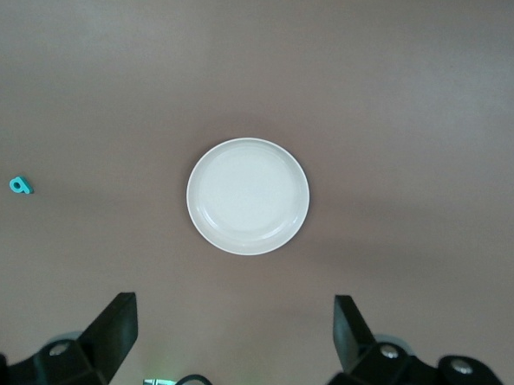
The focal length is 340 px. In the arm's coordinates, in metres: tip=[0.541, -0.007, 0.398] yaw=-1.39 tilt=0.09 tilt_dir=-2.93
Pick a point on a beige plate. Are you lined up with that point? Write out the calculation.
Beige plate: at (248, 195)
Spot straight below the gripper: (250, 167)
Gap right in the picture ≈ -0.005 m
Gap up in the picture ≈ -0.050 m
Picture right, in the arm's axes = (cos(yaw), sin(yaw)) = (cos(-1.39), sin(-1.39)) = (0.180, -0.984)
Picture up, in the arm's axes = (-sin(yaw), cos(yaw)) = (0.984, 0.180)
Move = gap right · picture right + gap up · picture up = -0.005 · (0.180, -0.984) + (-0.050) · (0.984, 0.180) = (-0.050, -0.004) m
Goal = tip + move = (0.541, -0.007) + (-0.050, -0.004) = (0.491, -0.011) m
Length of the move = √((-0.050)² + (-0.004)²) = 0.050 m
Lined up (within 0.02 m)? 0.050 ≥ 0.02, so no
